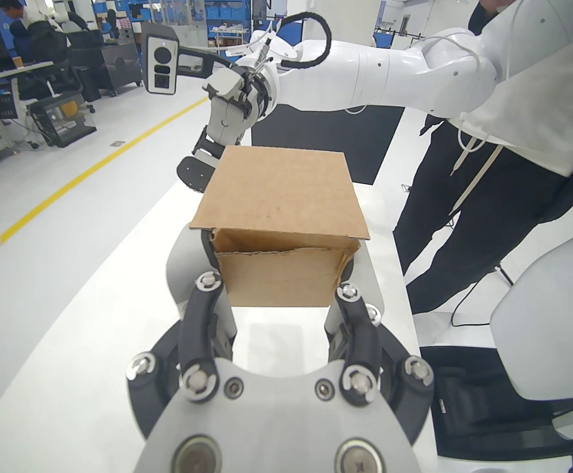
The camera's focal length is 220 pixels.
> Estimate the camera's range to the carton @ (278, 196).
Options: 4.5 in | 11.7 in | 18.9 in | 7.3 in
4.5 in
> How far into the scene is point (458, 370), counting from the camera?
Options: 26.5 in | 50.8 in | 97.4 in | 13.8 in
26.5 in
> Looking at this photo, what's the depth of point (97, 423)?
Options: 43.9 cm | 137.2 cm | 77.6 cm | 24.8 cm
24.8 cm
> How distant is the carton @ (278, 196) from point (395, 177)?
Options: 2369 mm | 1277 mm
2369 mm
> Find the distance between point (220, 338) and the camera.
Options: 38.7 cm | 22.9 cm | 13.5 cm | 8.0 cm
8.0 cm
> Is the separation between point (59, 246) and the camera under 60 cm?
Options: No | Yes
No
